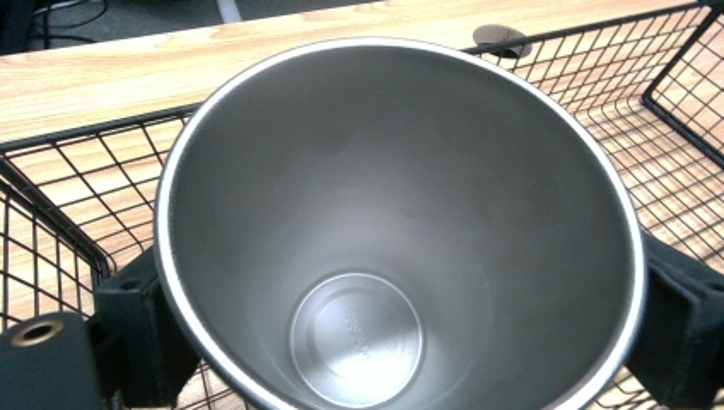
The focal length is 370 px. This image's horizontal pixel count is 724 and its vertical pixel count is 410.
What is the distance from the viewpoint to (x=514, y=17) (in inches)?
13.02

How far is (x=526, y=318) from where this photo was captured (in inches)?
3.08

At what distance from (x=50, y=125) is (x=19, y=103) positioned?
3.0cm

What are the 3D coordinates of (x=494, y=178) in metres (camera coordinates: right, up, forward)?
(0.034, 0.007, 0.094)

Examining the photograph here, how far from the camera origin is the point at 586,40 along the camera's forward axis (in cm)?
32.2

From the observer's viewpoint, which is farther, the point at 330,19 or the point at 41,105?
the point at 330,19

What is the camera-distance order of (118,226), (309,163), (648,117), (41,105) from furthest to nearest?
1. (648,117)
2. (41,105)
3. (118,226)
4. (309,163)

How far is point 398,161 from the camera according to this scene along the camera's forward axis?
0.106 metres

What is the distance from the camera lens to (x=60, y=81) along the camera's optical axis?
0.237 meters

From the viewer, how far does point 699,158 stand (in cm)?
24.2

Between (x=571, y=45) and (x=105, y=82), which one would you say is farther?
(x=571, y=45)

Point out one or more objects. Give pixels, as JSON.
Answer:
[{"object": "steel cup", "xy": [393, 212]}]

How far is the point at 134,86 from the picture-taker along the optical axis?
240 millimetres

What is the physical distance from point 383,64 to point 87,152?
201mm

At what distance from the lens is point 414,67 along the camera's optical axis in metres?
0.088

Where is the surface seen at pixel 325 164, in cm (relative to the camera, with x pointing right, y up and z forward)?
(-1.0, 1.1, 10.3)

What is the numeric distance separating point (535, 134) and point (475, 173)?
0.019m

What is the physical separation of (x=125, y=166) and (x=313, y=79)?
0.561 ft
